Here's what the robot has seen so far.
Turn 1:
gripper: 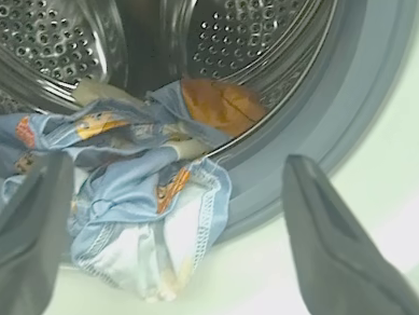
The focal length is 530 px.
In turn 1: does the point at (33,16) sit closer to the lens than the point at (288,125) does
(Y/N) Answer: N
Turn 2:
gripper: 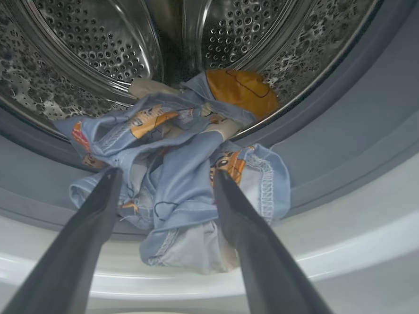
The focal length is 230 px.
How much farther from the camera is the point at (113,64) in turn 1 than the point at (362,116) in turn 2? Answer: 51.9 cm
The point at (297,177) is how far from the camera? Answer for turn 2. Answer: 15.2 cm
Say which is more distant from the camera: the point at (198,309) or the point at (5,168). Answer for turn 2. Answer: the point at (198,309)
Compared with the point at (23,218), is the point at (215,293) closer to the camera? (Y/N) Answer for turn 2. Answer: N
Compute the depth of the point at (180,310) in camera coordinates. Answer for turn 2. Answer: 24.1 cm
